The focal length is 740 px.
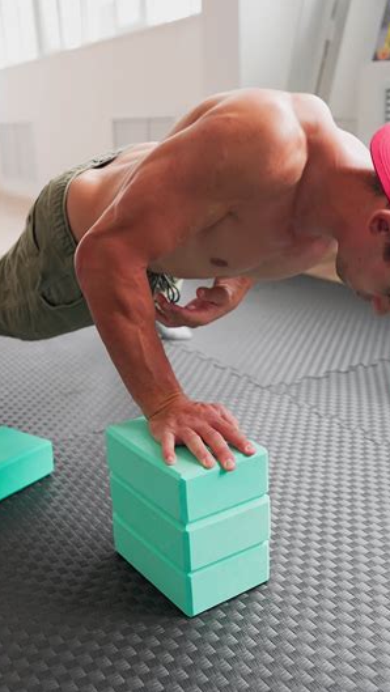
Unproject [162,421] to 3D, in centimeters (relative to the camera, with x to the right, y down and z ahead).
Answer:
(-5, 12, 119)

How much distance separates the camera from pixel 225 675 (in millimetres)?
1043

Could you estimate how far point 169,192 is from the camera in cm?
115

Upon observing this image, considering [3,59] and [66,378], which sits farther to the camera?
[3,59]

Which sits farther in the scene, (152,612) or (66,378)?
(66,378)

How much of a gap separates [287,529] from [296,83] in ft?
9.17

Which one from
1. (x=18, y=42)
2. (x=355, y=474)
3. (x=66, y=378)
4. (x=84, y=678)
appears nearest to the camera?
(x=84, y=678)

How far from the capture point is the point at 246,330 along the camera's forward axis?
8.68ft

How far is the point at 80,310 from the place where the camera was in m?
1.75

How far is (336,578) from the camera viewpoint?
124 centimetres

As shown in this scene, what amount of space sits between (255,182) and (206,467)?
445 mm

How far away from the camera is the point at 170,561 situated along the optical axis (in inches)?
45.9

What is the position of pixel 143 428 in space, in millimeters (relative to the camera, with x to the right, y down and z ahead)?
(-87, 140, 1262)

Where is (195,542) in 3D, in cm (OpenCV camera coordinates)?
(0, 29, 111)

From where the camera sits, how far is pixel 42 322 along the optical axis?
5.90 feet

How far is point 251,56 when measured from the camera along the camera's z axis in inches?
138

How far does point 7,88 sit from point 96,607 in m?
6.66

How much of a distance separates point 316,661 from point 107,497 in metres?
0.63

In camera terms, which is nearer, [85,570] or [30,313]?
[85,570]

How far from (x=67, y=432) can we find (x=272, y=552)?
719 millimetres

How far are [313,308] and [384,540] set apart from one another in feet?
5.24

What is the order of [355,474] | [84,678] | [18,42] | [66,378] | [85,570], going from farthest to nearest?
[18,42] > [66,378] > [355,474] > [85,570] > [84,678]

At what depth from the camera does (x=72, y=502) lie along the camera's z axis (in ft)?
5.07
